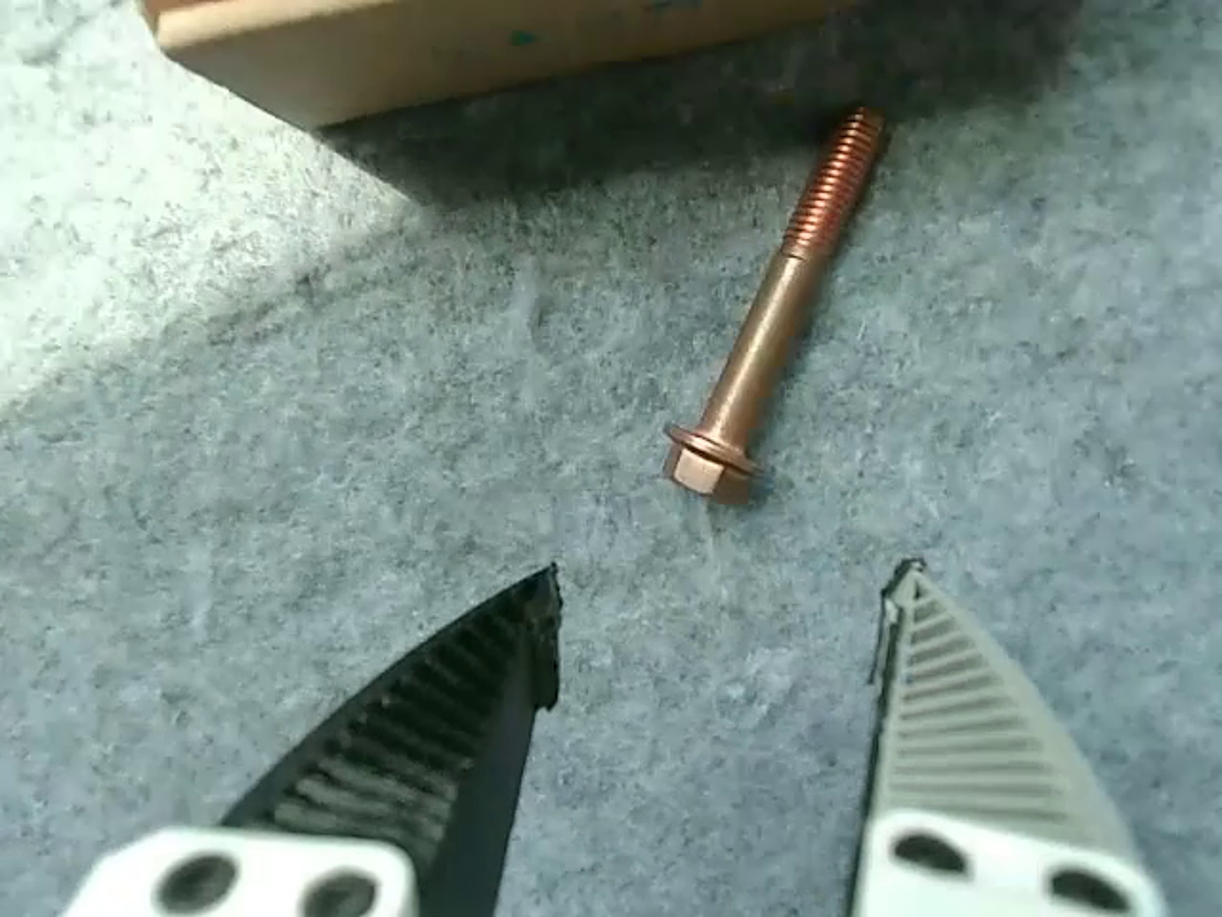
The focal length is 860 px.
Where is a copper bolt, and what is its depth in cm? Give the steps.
Pixel: (774, 316)
Endpoints: (698, 491), (842, 119)
Size in the image = sqrt((842 - 698)^2 + (491 - 119)^2) = 399 px
Actual size ≈ 7.3 cm
Distance from the camera = focal length * actual size / size in the image = 860 * 7.3 / 399 = 15.7 cm
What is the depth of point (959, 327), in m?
0.165
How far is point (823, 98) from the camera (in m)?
0.160
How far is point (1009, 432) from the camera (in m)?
0.167
